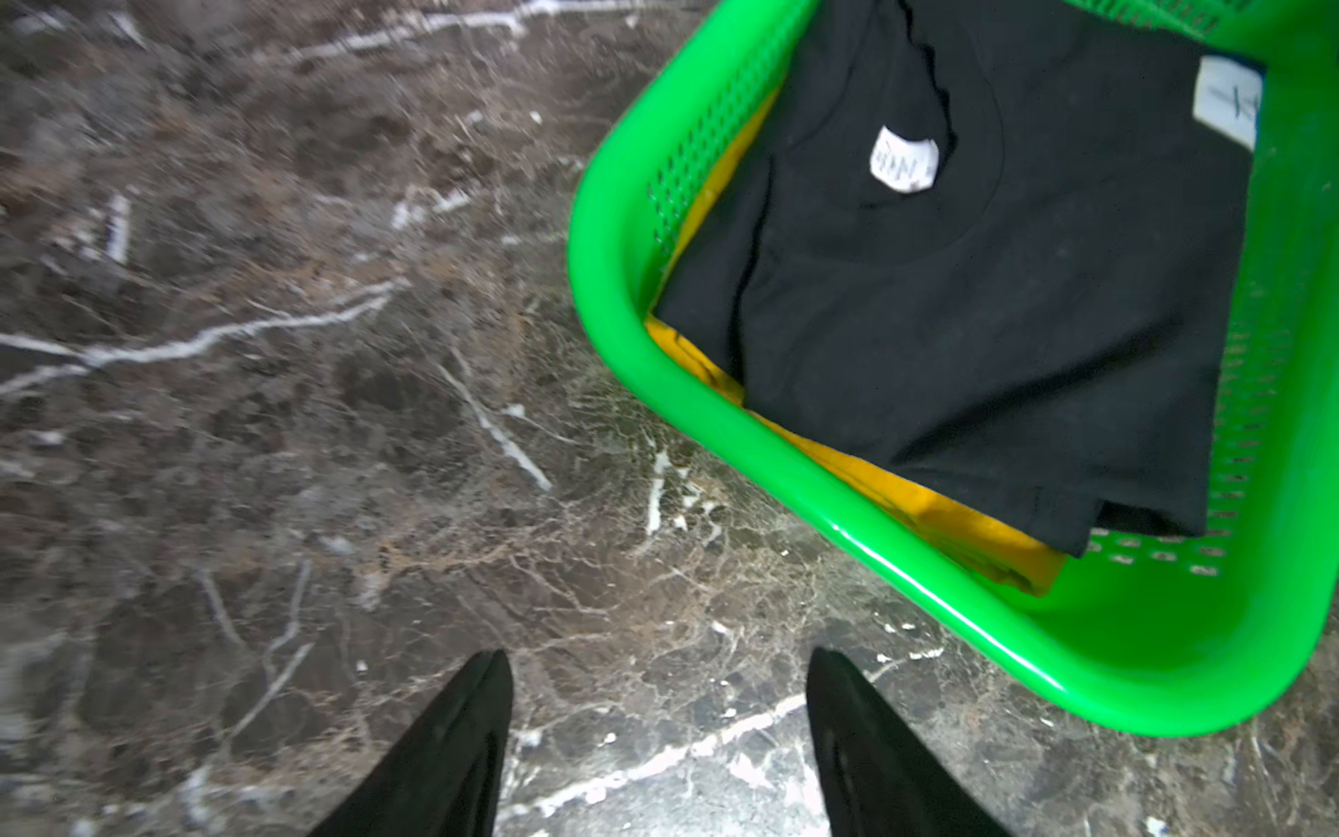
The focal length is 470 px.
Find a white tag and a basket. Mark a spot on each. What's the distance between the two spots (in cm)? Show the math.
White tag: at (904, 164), depth ~ 21.4 cm
Basket: at (1174, 632), depth ~ 15.6 cm
Difference across the image ~ 18.4 cm
Depth difference = 21.4 - 15.6 = 5.8 cm
Distance = sqrt(difference across the image**2 + depth difference**2) = sqrt(18.4**2 + 5.8**2) = 19.3 cm
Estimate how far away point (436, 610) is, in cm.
21.7
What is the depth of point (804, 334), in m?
0.198
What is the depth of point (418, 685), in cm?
20.9
